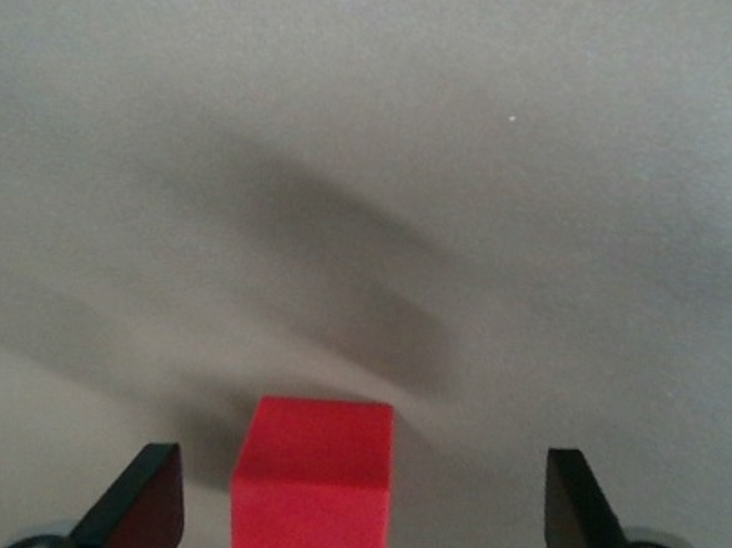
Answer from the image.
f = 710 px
the red cube seen at (310, 527) distance from the surface at (589, 153): 102 mm
point-to-point distance the surface at (142, 268)–the surface at (297, 37): 66 mm
est. distance the surface at (417, 168) to the surface at (465, 470): 81 mm
sensor-to-red cube seen at (310, 527) distance: 154 mm
camera-nearest of the surface at (494, 477) and the surface at (589, 153): the surface at (589, 153)
the surface at (297, 37) z distance from camera: 151 mm
the surface at (417, 168) depth estimate: 159 mm
the surface at (692, 321) depth estimate: 168 mm
